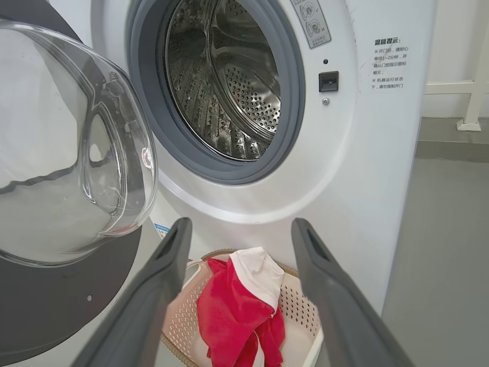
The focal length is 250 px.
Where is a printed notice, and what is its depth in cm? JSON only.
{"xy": [391, 53], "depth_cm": 24.5}
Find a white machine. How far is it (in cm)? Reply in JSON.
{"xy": [334, 184], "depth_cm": 35.5}
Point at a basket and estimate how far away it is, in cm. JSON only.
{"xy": [307, 334], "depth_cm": 49.8}
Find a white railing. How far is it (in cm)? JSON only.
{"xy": [481, 86], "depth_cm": 84.9}
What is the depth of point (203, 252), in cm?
66.9
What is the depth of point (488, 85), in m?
0.840
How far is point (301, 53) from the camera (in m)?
0.308
